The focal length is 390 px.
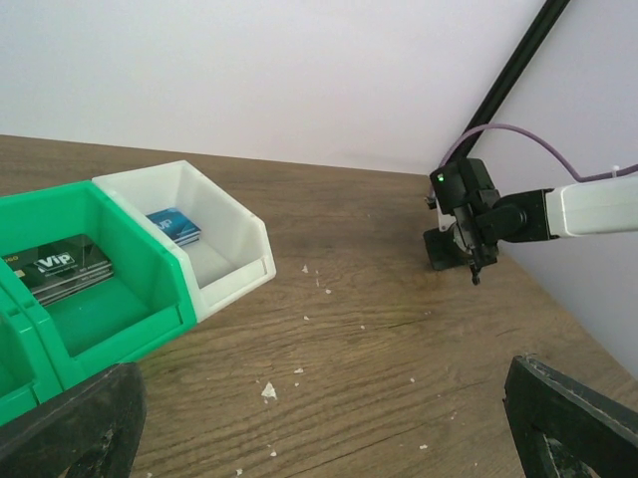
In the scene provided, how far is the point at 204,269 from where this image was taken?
46.8 centimetres

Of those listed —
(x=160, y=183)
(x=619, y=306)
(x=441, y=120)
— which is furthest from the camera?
(x=441, y=120)

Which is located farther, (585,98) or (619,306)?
(585,98)

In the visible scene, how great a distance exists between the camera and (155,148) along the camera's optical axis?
0.639 meters

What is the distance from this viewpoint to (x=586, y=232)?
15.83 inches

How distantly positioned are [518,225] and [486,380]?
211 mm

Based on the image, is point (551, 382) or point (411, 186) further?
point (411, 186)

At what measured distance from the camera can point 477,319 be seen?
1.959 ft

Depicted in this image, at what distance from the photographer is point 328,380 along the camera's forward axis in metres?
0.416

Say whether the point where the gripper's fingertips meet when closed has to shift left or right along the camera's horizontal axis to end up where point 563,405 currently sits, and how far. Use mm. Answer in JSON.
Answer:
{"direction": "right", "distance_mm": 44}

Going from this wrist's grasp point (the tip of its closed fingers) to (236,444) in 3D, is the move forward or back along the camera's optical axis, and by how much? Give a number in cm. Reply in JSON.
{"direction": "forward", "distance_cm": 23.7}

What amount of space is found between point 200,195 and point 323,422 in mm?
299

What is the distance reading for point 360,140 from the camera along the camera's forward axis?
0.819 metres

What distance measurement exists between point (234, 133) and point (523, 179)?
2.011 feet

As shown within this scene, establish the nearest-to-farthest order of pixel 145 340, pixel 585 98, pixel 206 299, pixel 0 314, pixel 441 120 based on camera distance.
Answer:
pixel 0 314, pixel 145 340, pixel 206 299, pixel 585 98, pixel 441 120

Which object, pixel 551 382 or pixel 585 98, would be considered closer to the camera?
pixel 551 382

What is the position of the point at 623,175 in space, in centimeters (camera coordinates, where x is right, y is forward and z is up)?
(29.7, 38.1, 6.6)

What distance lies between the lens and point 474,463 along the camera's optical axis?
40.4 cm

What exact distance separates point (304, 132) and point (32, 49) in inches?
16.63

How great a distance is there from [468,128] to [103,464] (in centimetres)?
98.1

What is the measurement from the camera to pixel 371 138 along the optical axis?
831 mm

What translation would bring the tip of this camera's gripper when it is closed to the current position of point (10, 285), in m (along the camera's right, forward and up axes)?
(-0.224, 0.181, 0.004)

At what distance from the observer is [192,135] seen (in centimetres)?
65.4

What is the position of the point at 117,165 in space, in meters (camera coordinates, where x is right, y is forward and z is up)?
(-0.301, 0.567, 0.112)

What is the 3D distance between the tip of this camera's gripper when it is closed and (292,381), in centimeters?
32.4

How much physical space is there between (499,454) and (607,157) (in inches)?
22.97

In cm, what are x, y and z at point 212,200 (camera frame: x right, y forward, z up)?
(-13.4, 47.6, 5.1)
